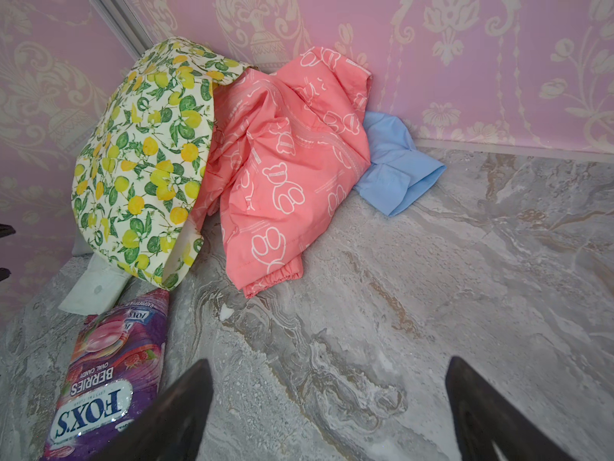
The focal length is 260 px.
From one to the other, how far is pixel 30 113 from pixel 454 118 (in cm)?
70.1

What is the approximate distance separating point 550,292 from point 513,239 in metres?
0.058

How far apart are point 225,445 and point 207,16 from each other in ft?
1.865

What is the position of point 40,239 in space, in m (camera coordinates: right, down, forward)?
(-0.502, 0.015, 0.531)

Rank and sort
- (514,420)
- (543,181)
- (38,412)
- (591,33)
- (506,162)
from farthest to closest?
(38,412), (506,162), (543,181), (591,33), (514,420)

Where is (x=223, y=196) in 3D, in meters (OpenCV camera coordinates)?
(-0.123, -0.047, 0.398)

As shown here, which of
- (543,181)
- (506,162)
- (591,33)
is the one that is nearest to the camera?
(591,33)

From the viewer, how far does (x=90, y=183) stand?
1.288ft

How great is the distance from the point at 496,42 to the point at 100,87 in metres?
0.685

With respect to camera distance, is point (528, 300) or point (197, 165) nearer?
point (528, 300)

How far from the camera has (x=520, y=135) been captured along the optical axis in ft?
1.067

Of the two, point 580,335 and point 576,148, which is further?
point 576,148

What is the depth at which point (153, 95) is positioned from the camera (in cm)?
36.1

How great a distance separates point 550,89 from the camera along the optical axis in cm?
27.1

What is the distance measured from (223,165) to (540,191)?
0.410 m

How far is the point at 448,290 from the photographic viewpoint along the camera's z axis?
0.840ft

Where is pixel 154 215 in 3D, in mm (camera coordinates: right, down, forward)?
(-187, -18, 337)

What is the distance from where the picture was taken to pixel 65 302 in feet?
1.400

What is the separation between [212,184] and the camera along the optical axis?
38.4 centimetres

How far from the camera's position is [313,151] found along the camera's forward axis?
0.352m

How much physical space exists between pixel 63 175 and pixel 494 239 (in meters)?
0.731

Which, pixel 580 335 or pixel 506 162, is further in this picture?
pixel 506 162

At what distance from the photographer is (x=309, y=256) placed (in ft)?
1.103
